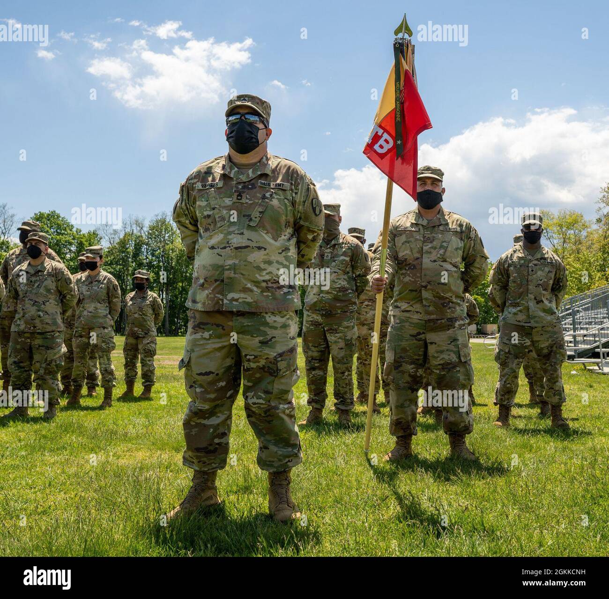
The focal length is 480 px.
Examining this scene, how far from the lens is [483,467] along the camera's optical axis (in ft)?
16.3

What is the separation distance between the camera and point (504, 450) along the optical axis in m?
5.65

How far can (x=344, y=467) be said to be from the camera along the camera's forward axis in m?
4.88

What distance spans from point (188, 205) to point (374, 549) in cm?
287

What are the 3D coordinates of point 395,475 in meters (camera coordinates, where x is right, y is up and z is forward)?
(0.88, -1.70, 4.67)

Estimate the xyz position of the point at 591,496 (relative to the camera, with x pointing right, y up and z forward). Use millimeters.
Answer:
(2445, -1681, 4117)

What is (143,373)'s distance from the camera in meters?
11.0

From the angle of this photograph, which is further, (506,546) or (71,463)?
(71,463)

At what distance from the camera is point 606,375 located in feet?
49.7

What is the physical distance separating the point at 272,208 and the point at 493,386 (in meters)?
10.6

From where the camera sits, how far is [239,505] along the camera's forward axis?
3912 millimetres

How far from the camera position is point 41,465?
5.29 meters

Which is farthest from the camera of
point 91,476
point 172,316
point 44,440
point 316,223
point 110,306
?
point 172,316

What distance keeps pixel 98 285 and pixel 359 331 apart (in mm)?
5582

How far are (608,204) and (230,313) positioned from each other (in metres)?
43.2

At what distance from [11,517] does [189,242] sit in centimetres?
258

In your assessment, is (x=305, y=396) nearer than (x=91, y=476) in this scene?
No

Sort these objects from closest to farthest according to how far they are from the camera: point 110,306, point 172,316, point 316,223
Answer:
point 316,223 < point 110,306 < point 172,316

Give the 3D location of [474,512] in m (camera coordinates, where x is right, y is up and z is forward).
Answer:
(1.31, -1.64, 3.72)

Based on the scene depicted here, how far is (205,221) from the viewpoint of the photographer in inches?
147

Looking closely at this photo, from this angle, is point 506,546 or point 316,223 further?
point 316,223

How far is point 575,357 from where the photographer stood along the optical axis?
16.6 m

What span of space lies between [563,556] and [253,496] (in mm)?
2318
